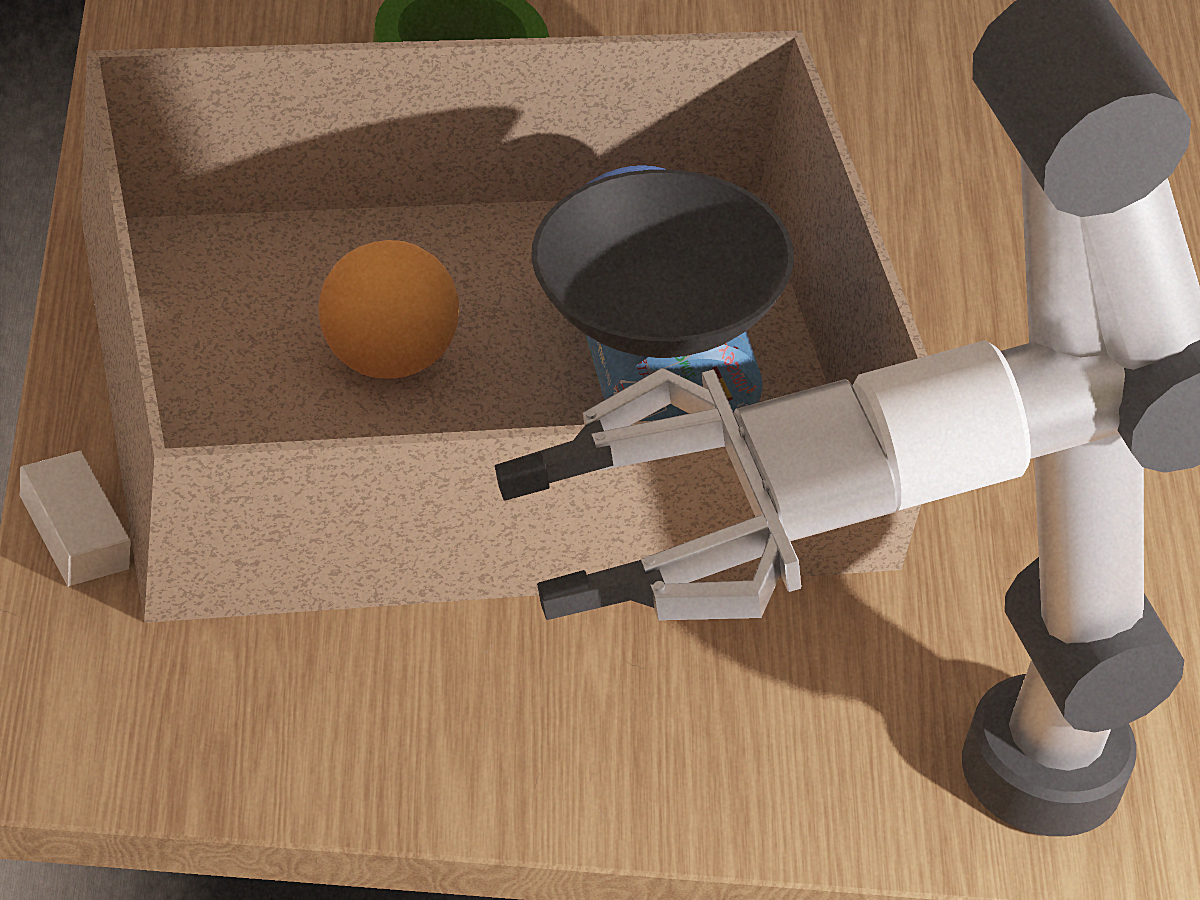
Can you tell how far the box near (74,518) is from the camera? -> Approximately 1.67 meters
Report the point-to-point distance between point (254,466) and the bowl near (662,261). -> Approximately 0.28 meters
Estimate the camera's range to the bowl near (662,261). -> Approximately 1.77 meters
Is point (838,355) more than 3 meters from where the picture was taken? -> No
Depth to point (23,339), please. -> Approximately 2.90 meters
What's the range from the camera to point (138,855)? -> Approximately 1.58 meters
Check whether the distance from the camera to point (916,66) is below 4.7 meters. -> Yes
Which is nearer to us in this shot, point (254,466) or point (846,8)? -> Point (254,466)
